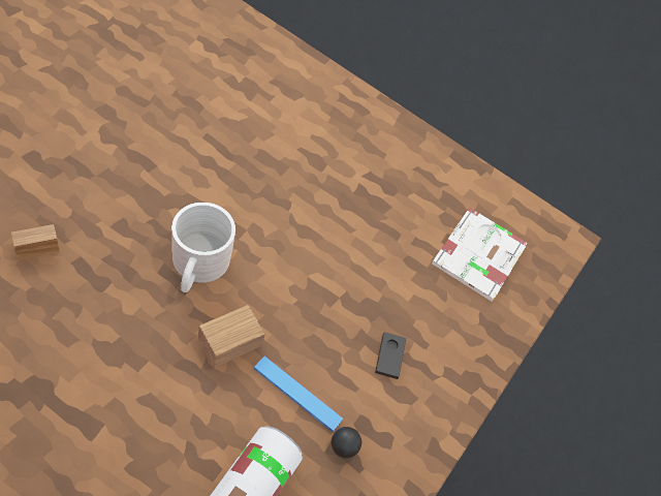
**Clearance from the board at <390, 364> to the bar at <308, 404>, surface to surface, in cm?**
8.6

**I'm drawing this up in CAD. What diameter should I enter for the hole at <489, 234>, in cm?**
4.0

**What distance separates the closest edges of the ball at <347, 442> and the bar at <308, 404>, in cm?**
0.8

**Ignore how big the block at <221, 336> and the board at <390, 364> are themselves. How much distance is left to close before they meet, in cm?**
16.1

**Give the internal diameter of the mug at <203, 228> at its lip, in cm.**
7.6

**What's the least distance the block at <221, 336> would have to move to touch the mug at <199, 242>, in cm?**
5.4

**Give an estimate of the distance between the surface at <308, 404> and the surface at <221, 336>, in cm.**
14.7

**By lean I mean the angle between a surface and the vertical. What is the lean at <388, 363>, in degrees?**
90

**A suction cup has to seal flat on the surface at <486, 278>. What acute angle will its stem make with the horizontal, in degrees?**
90

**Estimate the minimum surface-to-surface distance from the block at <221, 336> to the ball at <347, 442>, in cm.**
15.8

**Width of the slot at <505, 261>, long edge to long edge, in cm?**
1.8

